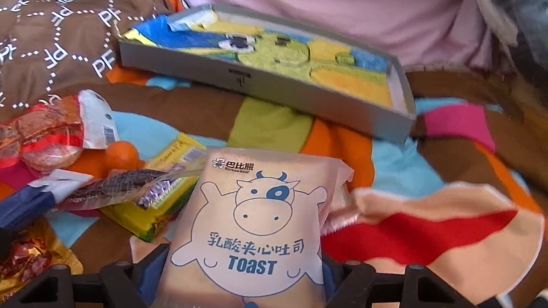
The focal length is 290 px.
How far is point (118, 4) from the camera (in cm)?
33.3
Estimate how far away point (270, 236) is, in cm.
12.5
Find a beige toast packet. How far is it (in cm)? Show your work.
Location: (254, 233)
Edges: (174, 227), (321, 256)
Apparent size = sqrt((321 - 174)^2 + (256 - 227)^2) = 150 px
Actual size ≈ 6.7 cm
Depth = focal length * actual size / apparent size = 290 * 6.7 / 150 = 13.0 cm
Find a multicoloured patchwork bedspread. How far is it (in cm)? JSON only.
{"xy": [450, 221], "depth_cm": 18.5}
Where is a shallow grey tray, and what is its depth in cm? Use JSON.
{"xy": [364, 111], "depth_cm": 25.4}
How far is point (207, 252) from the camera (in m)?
0.123
